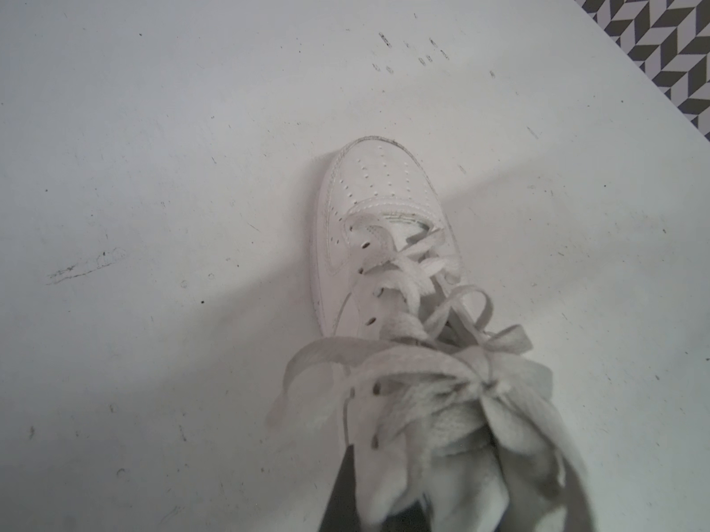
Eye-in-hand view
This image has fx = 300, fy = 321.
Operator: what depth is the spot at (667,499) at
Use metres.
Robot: Roughly 0.186 m.
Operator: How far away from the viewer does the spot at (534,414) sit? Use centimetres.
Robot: 7.2 cm.
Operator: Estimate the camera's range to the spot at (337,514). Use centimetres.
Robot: It's 5.9 cm away.
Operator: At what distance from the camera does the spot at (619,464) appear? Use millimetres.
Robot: Approximately 189 mm.
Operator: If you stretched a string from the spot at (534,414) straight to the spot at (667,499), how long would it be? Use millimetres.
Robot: Best guess: 220 mm.
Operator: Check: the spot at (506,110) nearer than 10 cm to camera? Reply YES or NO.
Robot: NO
